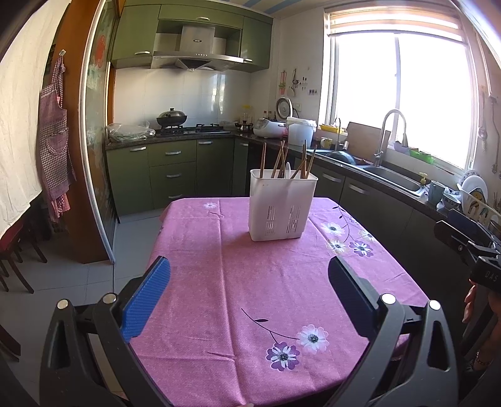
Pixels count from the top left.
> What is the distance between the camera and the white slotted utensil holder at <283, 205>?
0.409 m
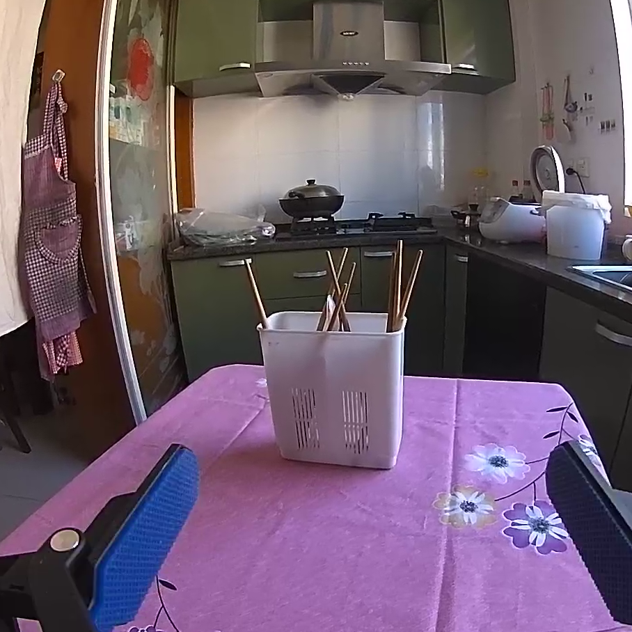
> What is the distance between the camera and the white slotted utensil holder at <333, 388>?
0.416 m
